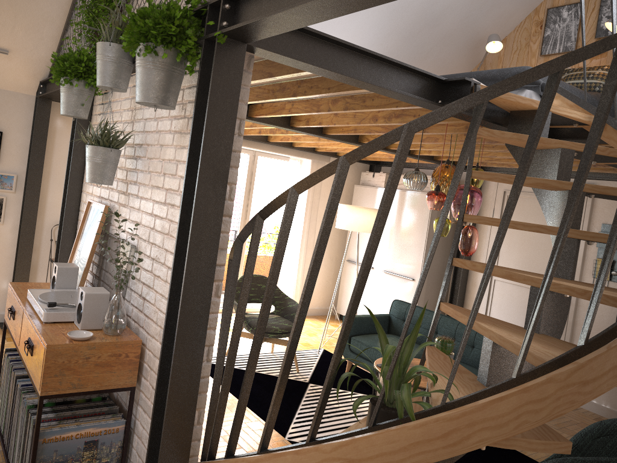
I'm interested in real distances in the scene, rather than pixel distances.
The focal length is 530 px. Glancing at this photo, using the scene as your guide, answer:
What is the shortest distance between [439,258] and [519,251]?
3.26 feet

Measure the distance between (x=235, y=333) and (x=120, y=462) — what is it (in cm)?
98

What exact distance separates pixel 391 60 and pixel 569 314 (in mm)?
4270

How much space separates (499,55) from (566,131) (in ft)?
11.5

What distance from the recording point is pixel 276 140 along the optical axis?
6816 mm

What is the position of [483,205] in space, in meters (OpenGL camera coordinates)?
(2.20, 0.04, -6.70)

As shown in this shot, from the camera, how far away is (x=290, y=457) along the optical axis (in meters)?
1.89

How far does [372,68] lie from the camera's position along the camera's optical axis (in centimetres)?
264

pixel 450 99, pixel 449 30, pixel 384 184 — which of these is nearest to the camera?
pixel 450 99

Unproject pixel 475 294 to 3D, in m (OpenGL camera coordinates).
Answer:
(2.08, -1.07, -6.67)

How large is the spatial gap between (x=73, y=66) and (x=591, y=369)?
3.34m

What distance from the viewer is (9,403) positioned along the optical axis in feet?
9.87

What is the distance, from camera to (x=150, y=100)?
227cm

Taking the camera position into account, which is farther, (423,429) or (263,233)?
(263,233)

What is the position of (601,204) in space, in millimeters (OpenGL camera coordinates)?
(3043, 43, -5553)

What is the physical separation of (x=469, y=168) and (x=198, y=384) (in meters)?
1.67

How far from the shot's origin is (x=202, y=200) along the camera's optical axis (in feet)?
6.97

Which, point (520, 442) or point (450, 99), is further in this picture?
point (450, 99)

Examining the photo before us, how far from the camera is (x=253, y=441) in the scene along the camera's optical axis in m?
3.76

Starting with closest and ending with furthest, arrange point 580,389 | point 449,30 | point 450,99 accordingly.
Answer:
point 580,389 → point 450,99 → point 449,30

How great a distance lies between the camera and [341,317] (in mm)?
7879

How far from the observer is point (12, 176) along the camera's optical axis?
5417 millimetres
